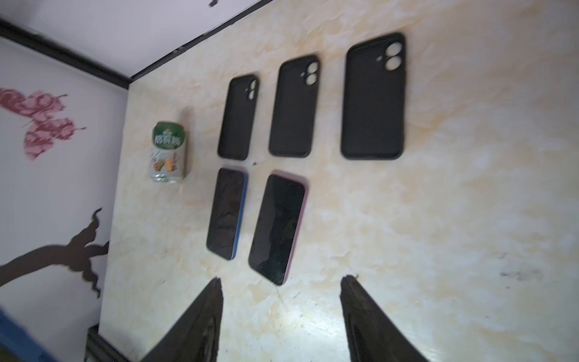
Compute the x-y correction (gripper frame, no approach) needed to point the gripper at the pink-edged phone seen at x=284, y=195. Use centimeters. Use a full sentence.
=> The in-plane displacement from the gripper axis to the pink-edged phone seen at x=284, y=195 amounts to 0.8 centimeters right and 8.0 centimeters down.
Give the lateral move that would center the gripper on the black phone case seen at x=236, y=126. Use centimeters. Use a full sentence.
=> In the left-right direction, the black phone case seen at x=236, y=126 is displaced from the claw by 8.0 centimeters left.
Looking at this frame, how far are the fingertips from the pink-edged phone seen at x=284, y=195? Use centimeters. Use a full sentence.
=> The straight-line distance between the gripper tips and the pink-edged phone seen at x=284, y=195 is 21.3 centimeters.
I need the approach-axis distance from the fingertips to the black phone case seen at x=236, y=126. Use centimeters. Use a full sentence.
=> Along where the gripper points, the separation between its tips and the black phone case seen at x=236, y=126 is 31.8 centimeters.
